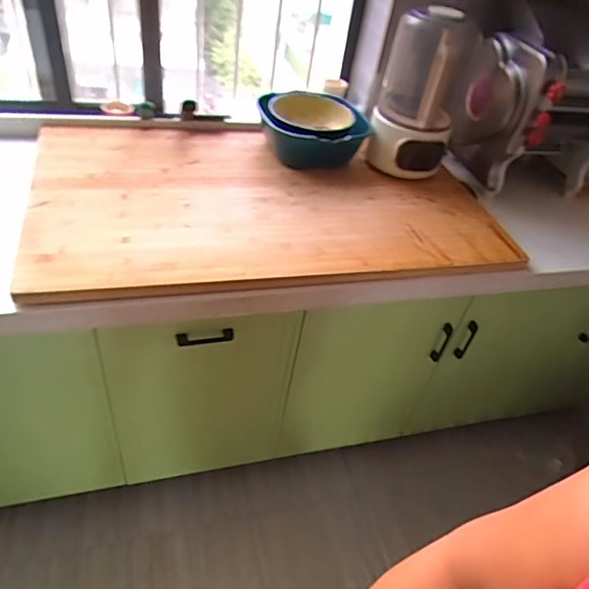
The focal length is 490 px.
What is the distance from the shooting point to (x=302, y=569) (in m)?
1.289

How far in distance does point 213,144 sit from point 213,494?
0.929 meters

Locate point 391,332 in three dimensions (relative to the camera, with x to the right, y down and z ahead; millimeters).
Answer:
(216, 83, 1085)

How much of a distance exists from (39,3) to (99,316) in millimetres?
820

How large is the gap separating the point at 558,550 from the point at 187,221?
80.2 centimetres

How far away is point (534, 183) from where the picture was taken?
1287mm

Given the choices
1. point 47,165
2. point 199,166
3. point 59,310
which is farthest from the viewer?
point 199,166

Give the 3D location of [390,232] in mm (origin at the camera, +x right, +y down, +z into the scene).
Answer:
(198, -129, 1009)

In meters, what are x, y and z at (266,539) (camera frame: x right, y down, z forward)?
(-0.076, 0.660, 1.319)

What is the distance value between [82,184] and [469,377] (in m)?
1.072

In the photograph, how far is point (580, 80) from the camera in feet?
3.403

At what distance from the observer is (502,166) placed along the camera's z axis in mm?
1194

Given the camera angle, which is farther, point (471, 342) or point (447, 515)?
point (447, 515)

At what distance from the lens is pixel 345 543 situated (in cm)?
135.0

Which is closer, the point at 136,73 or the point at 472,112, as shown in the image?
the point at 472,112

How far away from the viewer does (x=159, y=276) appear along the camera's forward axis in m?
0.809

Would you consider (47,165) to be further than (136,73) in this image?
No

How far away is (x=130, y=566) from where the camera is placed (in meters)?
1.215

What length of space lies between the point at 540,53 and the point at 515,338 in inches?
26.33

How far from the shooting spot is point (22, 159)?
1091 mm

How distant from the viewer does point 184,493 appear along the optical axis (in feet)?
4.380

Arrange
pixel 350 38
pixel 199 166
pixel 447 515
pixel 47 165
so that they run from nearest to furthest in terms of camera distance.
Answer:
pixel 47 165, pixel 199 166, pixel 350 38, pixel 447 515

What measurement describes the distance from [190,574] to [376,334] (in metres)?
0.767
